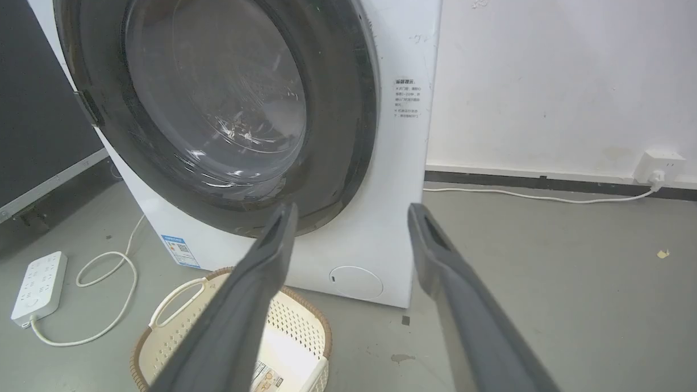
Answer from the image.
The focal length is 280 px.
Of the surface at <124, 237> and the surface at <352, 187>, the one in front from the camera's view is the surface at <352, 187>.
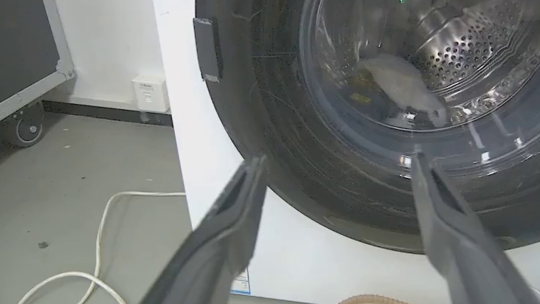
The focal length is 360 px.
Of the surface at <344, 153> and the surface at <153, 71>, the one in front from the camera's view is the surface at <344, 153>.
